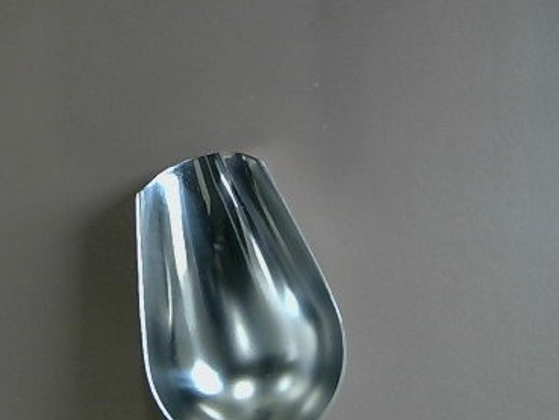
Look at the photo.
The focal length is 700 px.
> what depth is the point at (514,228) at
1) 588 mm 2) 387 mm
2)
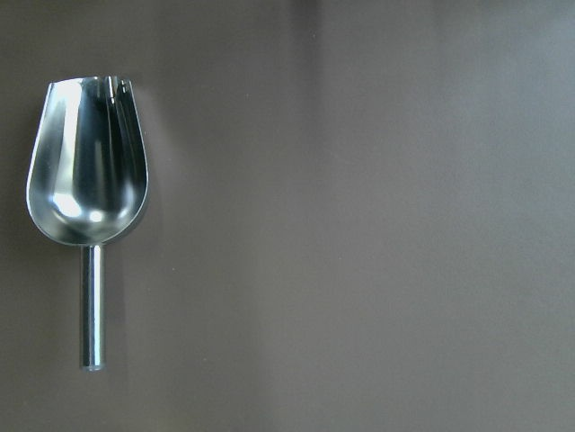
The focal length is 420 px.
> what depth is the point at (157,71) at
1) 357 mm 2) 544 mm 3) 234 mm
1)
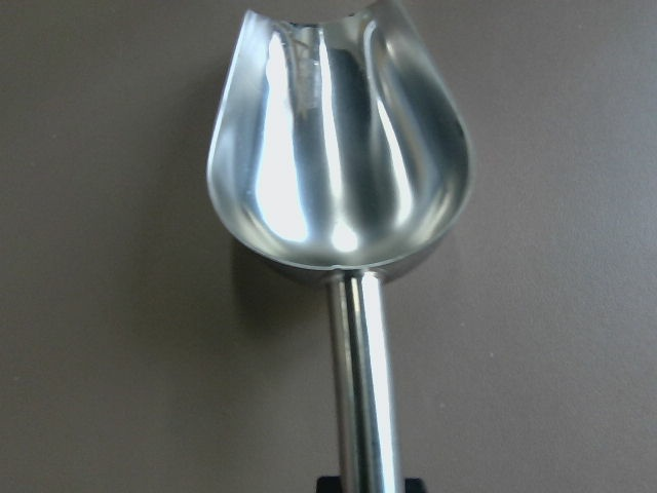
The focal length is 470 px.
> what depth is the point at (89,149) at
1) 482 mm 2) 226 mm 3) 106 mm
2)
